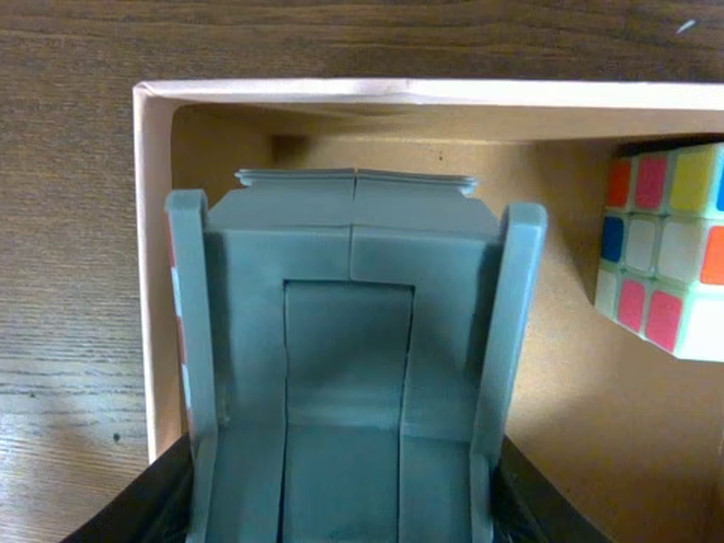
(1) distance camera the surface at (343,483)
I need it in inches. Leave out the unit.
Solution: 2.8
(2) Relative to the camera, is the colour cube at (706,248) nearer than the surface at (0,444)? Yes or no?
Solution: Yes
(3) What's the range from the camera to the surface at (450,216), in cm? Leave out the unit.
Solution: 7.3
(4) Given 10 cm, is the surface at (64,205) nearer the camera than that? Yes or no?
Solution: No
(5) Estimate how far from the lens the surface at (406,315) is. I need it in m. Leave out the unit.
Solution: 0.069
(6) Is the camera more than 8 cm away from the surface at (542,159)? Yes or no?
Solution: Yes
